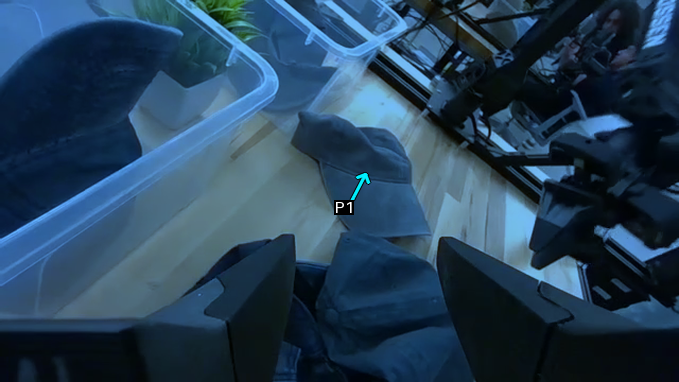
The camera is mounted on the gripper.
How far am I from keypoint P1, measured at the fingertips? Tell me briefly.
From the end effector fingertips to keypoint P1 it is 33.4 cm.
